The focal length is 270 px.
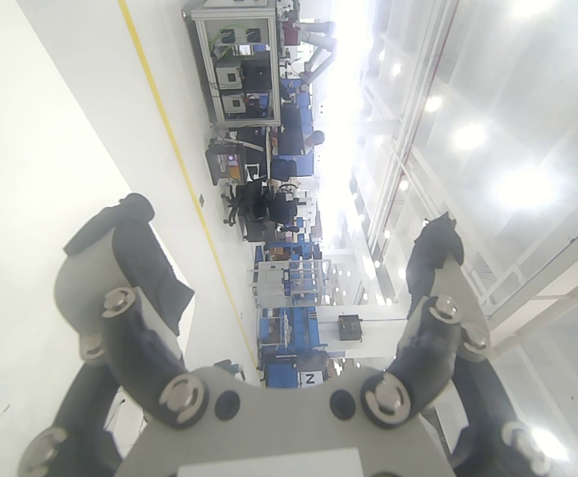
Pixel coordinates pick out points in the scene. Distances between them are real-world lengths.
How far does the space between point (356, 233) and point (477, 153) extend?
11.750ft

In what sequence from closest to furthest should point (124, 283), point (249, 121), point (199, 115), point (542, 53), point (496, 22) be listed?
1. point (124, 283)
2. point (199, 115)
3. point (249, 121)
4. point (542, 53)
5. point (496, 22)

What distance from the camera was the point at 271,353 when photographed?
6.581 metres

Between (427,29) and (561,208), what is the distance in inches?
165.98

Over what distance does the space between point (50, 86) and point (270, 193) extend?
12.561 ft

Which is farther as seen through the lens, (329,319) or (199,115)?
(329,319)

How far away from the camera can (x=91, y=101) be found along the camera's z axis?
1.363m

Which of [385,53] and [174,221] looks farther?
[385,53]

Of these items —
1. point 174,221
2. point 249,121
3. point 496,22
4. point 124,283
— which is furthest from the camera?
point 496,22

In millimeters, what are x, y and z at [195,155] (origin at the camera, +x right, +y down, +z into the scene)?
(-980, -887, 2762)

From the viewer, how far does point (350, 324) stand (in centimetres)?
706.8

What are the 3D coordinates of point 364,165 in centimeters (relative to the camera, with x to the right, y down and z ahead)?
(220.6, -217.8, 761.6)

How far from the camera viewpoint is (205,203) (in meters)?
3.082

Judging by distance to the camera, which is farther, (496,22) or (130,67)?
(496,22)

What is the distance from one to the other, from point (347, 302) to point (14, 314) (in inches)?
316.56

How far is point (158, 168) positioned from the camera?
6.695 feet

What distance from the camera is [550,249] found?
4.356m

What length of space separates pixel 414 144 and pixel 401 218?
2.028 meters

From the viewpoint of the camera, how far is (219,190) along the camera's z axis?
3628 mm

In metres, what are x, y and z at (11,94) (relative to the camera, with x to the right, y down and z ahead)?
(-0.346, -0.181, 0.324)

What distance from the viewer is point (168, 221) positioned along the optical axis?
87.26 inches

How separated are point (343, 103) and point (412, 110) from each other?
1.704 m

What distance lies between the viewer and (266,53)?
3.114 m
